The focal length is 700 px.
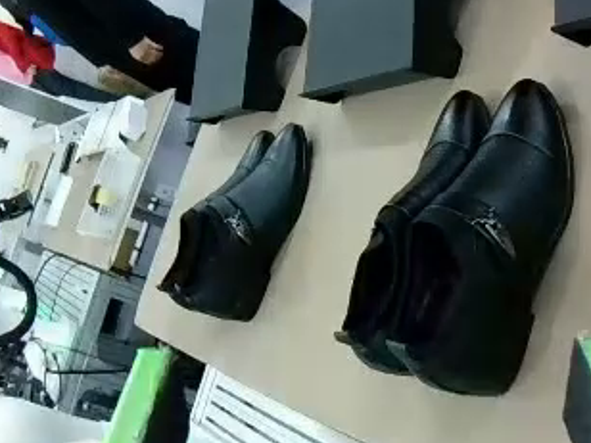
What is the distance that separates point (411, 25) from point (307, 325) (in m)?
0.35

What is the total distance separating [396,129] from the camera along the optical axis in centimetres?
76.8

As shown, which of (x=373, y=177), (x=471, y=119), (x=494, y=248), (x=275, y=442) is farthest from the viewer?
(x=275, y=442)

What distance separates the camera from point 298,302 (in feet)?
2.68

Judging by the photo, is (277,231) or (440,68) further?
(277,231)

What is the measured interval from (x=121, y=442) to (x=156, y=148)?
2048 millimetres

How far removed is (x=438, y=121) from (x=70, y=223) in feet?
6.90

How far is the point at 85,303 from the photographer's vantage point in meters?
2.13

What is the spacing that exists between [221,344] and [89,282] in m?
1.35

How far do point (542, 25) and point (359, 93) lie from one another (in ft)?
0.91

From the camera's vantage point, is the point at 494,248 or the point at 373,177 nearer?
the point at 494,248

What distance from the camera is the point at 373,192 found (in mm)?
765

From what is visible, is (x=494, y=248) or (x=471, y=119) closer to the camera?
(x=494, y=248)

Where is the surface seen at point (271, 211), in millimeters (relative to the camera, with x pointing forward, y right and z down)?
(870, -30, -12)

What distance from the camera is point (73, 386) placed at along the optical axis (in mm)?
2107

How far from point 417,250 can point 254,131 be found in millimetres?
623

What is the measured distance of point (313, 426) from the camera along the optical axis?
0.94 meters

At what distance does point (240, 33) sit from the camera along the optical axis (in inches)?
41.16

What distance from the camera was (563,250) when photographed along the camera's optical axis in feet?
1.70

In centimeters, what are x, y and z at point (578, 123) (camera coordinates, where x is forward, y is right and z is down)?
(54.6, 23.7, -8.1)

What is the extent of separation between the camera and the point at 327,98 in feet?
2.89

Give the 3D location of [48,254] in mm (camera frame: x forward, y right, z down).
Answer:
(2823, -1044, 146)

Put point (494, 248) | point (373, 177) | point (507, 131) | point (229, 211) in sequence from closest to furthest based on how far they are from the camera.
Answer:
point (494, 248) → point (507, 131) → point (373, 177) → point (229, 211)
